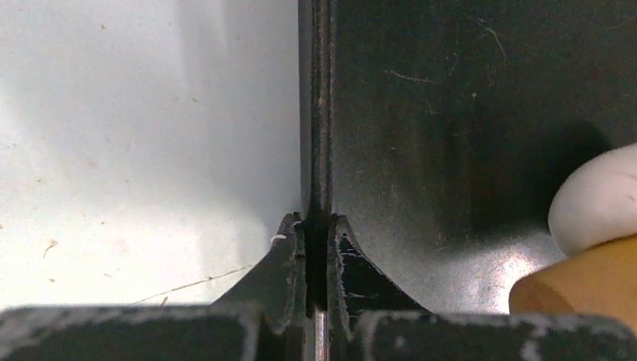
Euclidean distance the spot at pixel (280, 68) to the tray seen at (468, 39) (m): 0.062
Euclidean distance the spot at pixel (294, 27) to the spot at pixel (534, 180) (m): 0.109
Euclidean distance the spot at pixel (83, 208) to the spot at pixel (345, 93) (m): 0.083
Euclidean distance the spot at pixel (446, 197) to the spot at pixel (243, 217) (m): 0.072
